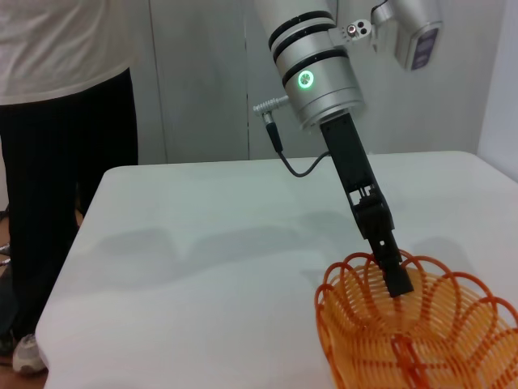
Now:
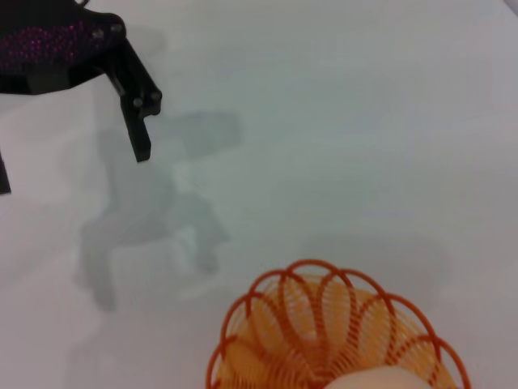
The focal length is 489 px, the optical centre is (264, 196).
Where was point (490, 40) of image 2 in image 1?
[482, 185]
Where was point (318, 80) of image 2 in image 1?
[344, 212]
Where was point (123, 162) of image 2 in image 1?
[192, 267]
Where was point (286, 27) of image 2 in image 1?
[314, 180]
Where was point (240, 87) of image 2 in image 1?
[282, 217]
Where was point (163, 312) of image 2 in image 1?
[232, 368]
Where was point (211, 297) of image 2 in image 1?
[272, 358]
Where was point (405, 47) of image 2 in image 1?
[412, 190]
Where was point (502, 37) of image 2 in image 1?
[491, 183]
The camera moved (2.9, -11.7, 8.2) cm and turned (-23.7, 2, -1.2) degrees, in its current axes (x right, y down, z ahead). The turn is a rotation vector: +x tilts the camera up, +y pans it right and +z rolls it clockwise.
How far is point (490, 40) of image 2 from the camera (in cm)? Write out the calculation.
In image 1: (482, 185)
Lens distortion: small
Without the rotation = (482, 185) rotated by (23.7, -2, 1.2) degrees = (485, -25)
Parallax in y = -25 - 40 = -65 px
Pixels from centre = -25 - 196 = -221 px
Depth = (focal length * move down - pixels from centre * move ahead) / parallax = (489 * (-11.7) - (-221) * 8.2) / (-65) = (-5721.3 - (-1812.2)) / (-65) = -3909.1 / (-65) = 60.1 cm
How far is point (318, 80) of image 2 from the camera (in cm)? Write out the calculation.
In image 1: (344, 212)
Lens distortion: small
Without the rotation = (344, 212) rotated by (23.7, -2, 1.2) degrees = (334, 2)
Parallax in y = 2 - 80 = -78 px
Pixels from centre = 2 - 196 = -194 px
Depth = (focal length * move down - pixels from centre * move ahead) / parallax = (489 * (-11.7) - (-194) * 8.2) / (-78) = (-5721.3 - (-1590.8)) / (-78) = -4130.5 / (-78) = 53.0 cm
